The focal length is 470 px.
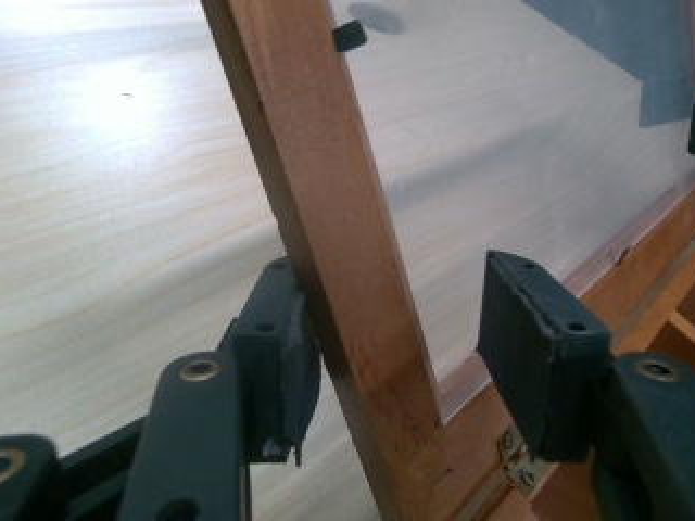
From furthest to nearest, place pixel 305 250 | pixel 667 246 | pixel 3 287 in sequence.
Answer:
1. pixel 667 246
2. pixel 3 287
3. pixel 305 250

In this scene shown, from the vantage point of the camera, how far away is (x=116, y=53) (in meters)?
0.254

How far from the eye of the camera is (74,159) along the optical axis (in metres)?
0.200

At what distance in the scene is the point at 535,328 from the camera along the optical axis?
74 millimetres

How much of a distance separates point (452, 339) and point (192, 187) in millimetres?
150

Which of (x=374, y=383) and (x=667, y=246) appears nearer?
(x=374, y=383)

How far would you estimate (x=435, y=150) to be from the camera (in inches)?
4.18

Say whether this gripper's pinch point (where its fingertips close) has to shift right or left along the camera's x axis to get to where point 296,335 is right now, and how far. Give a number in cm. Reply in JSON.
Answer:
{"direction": "left", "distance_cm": 1.9}

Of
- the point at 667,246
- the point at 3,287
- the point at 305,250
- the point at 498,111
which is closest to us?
the point at 305,250

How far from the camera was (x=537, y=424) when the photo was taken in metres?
0.075

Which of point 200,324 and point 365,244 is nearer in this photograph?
point 365,244

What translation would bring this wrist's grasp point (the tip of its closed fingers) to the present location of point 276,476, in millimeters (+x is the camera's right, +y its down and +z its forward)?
(-33, 59, 32)

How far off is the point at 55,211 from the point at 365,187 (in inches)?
6.03

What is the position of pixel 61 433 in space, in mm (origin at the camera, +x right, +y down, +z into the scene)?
(-82, 50, 136)

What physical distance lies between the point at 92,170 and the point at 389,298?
169 millimetres

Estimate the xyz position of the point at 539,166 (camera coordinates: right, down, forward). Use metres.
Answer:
(0.058, -0.028, 0.141)

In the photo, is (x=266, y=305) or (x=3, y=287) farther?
(x=3, y=287)

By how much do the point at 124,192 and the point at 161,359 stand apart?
0.259 ft

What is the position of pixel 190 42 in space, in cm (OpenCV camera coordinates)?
(-9.4, -13.1, 28.2)

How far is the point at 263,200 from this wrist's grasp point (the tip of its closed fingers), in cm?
11.9

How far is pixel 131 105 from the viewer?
231 millimetres

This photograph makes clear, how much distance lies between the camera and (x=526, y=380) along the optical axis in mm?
78

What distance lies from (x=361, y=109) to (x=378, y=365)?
0.158 ft

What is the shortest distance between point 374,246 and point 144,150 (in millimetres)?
170

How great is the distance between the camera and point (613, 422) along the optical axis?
0.209ft

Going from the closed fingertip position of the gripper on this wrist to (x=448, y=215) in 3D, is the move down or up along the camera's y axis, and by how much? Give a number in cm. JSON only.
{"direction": "up", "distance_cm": 1.8}

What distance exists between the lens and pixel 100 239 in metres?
0.179
